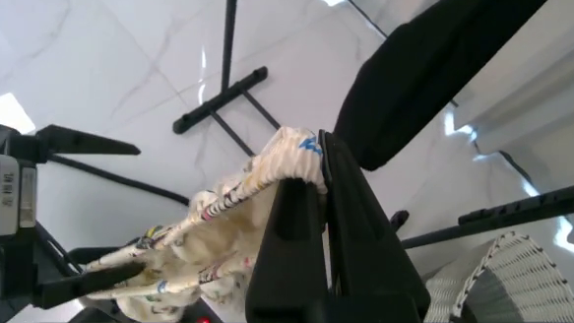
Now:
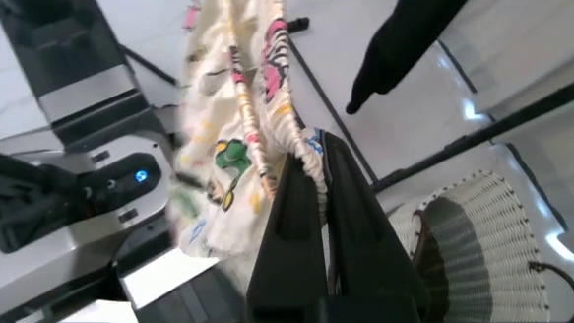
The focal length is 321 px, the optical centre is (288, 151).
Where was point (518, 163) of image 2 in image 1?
[511, 167]
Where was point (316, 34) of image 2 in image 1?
[277, 83]
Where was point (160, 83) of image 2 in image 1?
[118, 190]
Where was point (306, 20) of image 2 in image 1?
[263, 71]
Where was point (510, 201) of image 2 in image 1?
[540, 259]
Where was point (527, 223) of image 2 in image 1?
[566, 284]
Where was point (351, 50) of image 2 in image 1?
[318, 91]
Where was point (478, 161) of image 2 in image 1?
[473, 176]
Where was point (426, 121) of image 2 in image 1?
[412, 148]
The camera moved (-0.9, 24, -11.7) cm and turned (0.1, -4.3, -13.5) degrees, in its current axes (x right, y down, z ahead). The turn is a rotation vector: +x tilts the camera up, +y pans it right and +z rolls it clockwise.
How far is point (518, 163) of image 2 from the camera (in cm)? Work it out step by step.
In image 1: (511, 167)
Lens distortion: small
Corrected for the turn = (511, 167) rotated by (-0.1, 4.3, 13.5) degrees = (538, 226)
Parallax in y = 226 − 163 = 63 px
Pixels from centre = 226 − 151 = 75 px
Depth = (focal length × move down − pixels from centre × move ahead) / parallax = (321 × 24 − 75 × (-11.7)) / 63 = (7704 − (-877.5)) / 63 = 8581.5 / 63 = 136.2 cm
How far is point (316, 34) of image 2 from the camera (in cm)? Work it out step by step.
In image 1: (277, 83)
Lens distortion: small
Corrected for the turn = (277, 83) rotated by (-0.1, 4.3, 13.5) degrees = (317, 86)
Parallax in y = 86 − 34 = 52 px
Pixels from centre = 86 − 151 = -65 px
Depth = (focal length × move down − pixels from centre × move ahead) / parallax = (321 × 24 − (-65) × (-11.7)) / 52 = (7704 − 760.5) / 52 = 6943.5 / 52 = 133.5 cm
